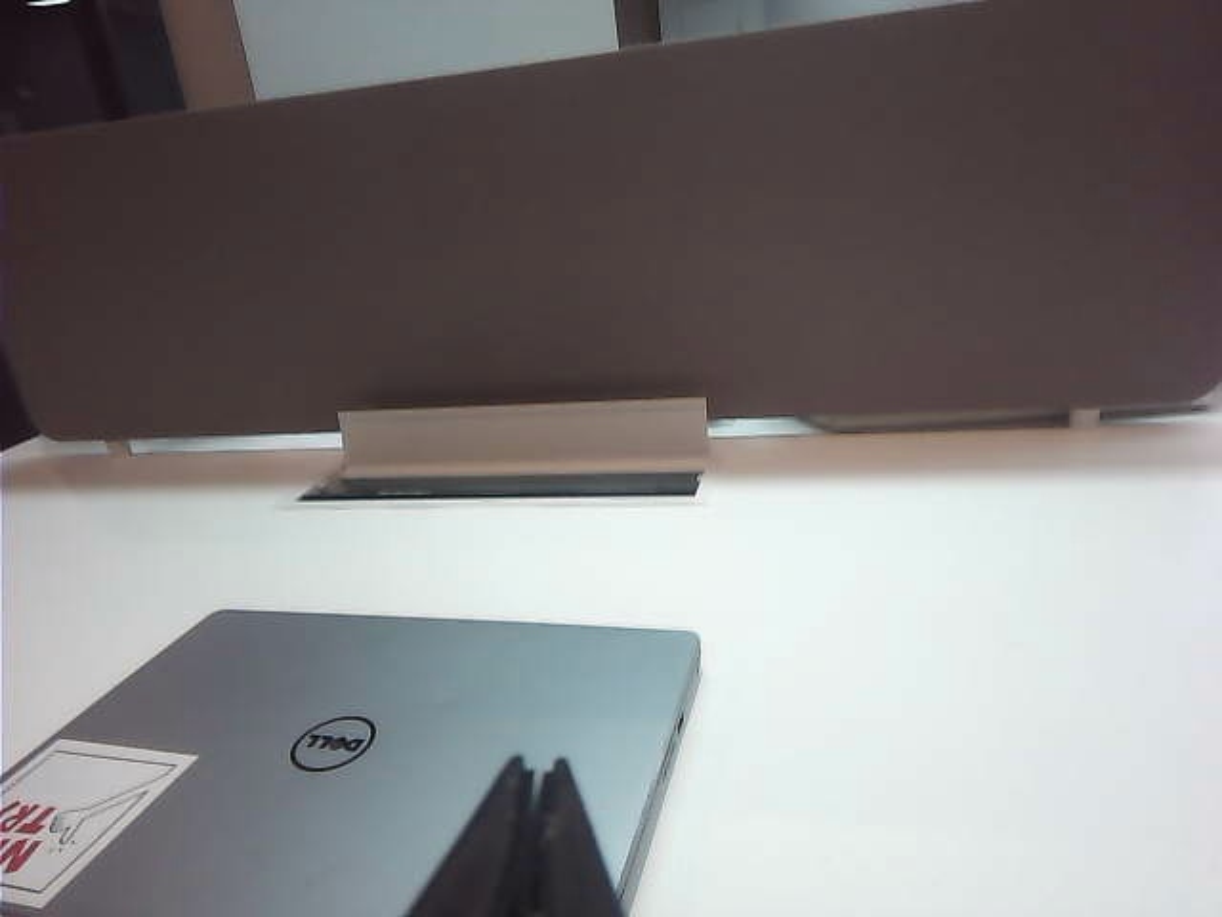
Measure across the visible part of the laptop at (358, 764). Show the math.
Physical size ≈ 33.0 cm
Edge pixels: (18, 764), (671, 764)
Apparent size = 671 - 18 = 653 px
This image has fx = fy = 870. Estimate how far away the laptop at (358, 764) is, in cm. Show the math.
Distance from the camera = focal length * physical size / apparent size = 870 * 33.0 / 653 = 44.0 cm
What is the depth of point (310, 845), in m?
0.362
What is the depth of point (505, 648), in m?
0.485
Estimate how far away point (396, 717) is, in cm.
43.8
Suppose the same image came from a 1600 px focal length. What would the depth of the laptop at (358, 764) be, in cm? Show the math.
Distance from the camera = focal length * physical size / apparent size = 1600 * 33.0 / 653 = 80.9 cm
